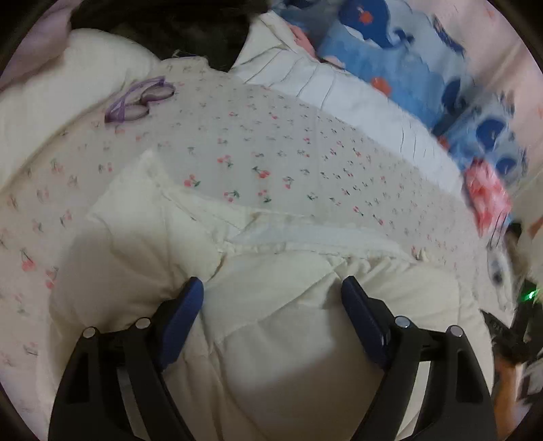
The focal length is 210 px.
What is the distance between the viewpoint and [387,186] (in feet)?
1.022

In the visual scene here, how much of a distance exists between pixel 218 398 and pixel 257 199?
0.491ft

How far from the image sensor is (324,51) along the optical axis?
0.512 meters

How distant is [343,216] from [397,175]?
9.41 inches

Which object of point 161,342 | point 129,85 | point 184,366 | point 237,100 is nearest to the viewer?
point 161,342

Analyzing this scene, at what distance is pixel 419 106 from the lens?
60.0cm

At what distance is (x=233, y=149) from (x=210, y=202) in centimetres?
8.5

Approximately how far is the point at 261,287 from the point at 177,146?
0.152 meters

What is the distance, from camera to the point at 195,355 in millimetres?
89

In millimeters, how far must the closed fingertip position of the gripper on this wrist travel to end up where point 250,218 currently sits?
53

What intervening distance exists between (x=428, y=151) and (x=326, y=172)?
1.692 feet

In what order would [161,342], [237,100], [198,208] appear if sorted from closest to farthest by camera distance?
1. [161,342]
2. [198,208]
3. [237,100]

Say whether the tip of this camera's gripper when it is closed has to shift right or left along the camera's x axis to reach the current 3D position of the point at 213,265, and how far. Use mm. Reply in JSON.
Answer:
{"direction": "left", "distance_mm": 36}

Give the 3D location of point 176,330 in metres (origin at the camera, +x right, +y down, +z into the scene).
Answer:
(-0.040, 0.042, 0.074)

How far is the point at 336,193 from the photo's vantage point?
236 millimetres

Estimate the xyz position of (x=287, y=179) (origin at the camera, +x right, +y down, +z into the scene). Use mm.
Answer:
(16, -51, 212)

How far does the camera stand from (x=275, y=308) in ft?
0.379

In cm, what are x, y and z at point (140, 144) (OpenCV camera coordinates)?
(-12.4, -8.0, 15.9)

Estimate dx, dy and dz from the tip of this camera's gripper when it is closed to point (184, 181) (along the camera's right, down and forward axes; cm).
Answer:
(-7.1, -7.3, 2.7)

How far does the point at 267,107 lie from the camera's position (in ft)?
0.977

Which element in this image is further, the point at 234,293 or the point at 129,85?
the point at 129,85

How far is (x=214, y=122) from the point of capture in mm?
223

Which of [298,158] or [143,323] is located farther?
[298,158]

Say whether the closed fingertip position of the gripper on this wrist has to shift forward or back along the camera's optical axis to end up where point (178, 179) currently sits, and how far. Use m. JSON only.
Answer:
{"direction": "forward", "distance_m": 0.025}

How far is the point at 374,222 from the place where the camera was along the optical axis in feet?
0.771

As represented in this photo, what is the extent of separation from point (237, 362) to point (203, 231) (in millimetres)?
83
